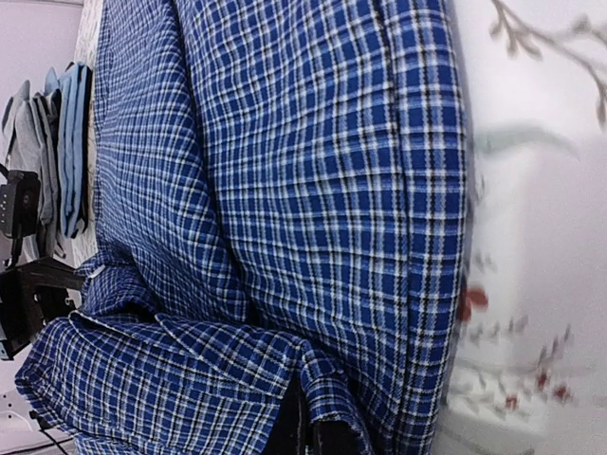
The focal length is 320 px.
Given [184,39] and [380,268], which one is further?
[184,39]

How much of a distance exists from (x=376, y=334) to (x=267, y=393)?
5.1 cm

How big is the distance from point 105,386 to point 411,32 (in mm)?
175

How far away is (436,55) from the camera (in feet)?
0.204

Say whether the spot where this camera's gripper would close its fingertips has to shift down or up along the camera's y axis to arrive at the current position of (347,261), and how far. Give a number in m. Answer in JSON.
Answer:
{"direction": "up", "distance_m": 0.042}

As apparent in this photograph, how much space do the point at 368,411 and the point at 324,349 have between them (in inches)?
1.00

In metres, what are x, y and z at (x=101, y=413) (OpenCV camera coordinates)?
(-0.098, 0.090, 0.116)

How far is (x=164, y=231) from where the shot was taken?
144 millimetres

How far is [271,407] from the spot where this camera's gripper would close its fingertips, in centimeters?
2.3

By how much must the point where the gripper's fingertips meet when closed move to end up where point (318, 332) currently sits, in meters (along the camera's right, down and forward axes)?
(0.003, -0.017, 0.009)

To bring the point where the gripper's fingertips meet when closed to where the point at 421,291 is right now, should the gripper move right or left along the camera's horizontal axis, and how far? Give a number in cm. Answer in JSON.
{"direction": "right", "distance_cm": 2.7}

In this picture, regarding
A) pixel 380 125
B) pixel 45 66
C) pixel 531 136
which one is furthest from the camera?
pixel 45 66

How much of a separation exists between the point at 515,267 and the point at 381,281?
0.034 m

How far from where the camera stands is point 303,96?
9.2 centimetres

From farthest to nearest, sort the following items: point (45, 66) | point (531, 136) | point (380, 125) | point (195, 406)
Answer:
1. point (45, 66)
2. point (195, 406)
3. point (380, 125)
4. point (531, 136)

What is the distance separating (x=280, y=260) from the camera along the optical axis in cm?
10.9

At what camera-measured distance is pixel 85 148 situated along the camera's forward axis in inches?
13.08

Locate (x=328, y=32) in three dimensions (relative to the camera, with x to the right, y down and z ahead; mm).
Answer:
(7, -54, 80)

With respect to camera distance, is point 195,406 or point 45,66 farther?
point 45,66

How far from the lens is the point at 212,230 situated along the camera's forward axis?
0.128 metres

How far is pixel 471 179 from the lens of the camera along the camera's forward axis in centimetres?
6.6

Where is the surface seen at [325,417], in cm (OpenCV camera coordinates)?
(0.5, 4.7, 7.0)

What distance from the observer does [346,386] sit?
8.6 centimetres

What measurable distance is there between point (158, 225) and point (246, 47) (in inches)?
3.60

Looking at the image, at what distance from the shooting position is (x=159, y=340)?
0.123 m

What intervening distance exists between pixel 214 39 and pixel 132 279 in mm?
150
